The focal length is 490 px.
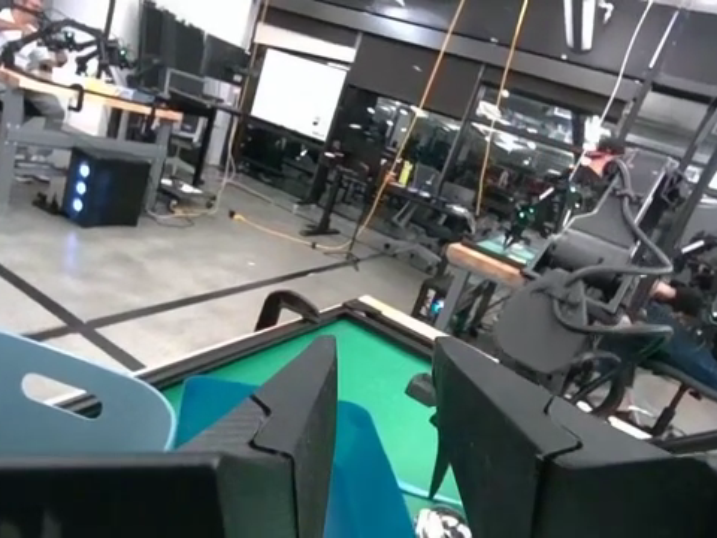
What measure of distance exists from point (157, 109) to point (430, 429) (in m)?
3.216

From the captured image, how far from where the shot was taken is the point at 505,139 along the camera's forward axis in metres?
4.450

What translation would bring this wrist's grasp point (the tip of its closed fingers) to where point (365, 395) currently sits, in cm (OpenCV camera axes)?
(0.2, 15.3, 55.3)

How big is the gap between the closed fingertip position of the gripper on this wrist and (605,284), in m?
0.326

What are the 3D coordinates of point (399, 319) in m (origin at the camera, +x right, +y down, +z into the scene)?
(0.080, 0.100, 0.967)

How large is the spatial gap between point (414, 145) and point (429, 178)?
0.604 m

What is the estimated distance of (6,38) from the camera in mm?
2729

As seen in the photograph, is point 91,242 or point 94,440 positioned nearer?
point 94,440

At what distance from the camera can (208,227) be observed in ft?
12.431

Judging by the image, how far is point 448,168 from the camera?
453.2 centimetres

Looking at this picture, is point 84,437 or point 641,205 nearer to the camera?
point 84,437

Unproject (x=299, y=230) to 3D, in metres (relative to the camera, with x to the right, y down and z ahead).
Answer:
(-0.558, -0.355, 4.539)

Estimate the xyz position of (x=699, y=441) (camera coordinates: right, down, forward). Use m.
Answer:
(0.485, 0.246, 0.698)

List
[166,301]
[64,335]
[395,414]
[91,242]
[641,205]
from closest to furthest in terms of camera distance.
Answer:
[641,205] → [395,414] → [64,335] → [166,301] → [91,242]

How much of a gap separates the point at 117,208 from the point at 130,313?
3.850ft

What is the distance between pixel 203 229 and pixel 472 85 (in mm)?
2742

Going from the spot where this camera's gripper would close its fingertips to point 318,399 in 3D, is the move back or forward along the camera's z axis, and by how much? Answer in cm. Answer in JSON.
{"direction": "back", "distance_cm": 3.4}

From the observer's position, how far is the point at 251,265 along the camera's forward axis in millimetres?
3332

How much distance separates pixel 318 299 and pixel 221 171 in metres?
2.709

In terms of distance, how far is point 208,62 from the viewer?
3550 millimetres

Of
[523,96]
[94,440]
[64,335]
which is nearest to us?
[94,440]

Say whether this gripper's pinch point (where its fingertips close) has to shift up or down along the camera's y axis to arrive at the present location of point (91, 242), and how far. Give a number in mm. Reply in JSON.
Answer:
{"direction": "up", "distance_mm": 173}

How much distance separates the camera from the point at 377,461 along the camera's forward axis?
0.436 m

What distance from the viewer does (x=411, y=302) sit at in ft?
12.242

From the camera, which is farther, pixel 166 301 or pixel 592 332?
pixel 166 301

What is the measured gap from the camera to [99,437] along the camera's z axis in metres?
0.327

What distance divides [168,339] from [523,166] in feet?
11.511
